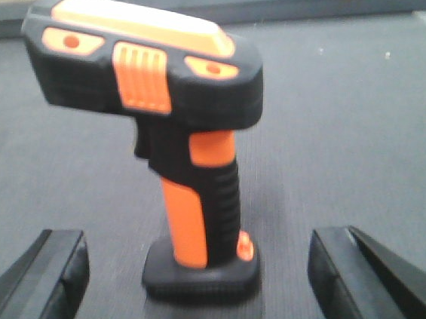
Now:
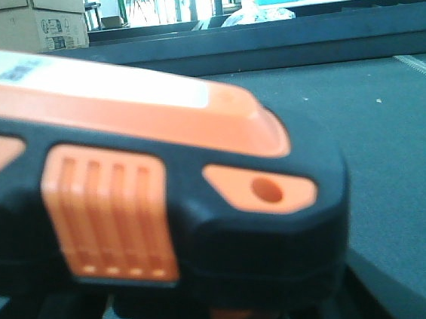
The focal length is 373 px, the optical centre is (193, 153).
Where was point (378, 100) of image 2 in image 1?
[388, 54]
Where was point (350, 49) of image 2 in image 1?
[371, 2]
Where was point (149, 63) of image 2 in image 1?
[176, 10]
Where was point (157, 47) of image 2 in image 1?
out of view
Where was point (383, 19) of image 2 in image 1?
out of view
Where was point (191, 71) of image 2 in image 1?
[216, 19]
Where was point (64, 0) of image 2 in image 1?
out of view
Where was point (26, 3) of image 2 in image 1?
out of view
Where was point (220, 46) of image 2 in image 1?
out of view
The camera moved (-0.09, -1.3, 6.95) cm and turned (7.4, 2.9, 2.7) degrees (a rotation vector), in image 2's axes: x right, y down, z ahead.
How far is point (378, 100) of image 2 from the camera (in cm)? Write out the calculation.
Same point in image 1: (388, 54)
Lens distortion: small
With the camera's turn undone = (388, 54) rotated by (-7.4, -2.9, -2.7) degrees = (356, 98)
Disparity in x = 356 - 378 = -22 px
Pixels from centre = 356 - 193 = 163 px
Depth = (focal length · move right - pixels from centre · move ahead) / disparity = (373 · (-0.09) - 163 · 6.95) / (-22) = (-33.57 - 1132.85) / (-22) = -1166.42 / (-22) = 53.0 cm
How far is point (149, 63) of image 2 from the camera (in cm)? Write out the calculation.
Same point in image 1: (176, 10)
Lens distortion: small
With the camera's turn undone = (176, 10) rotated by (-7.4, -2.9, -2.7) degrees = (153, 64)
Disparity in x = 153 - 149 = 4 px, too small to triangulate
Depth ≈ 73.0 cm
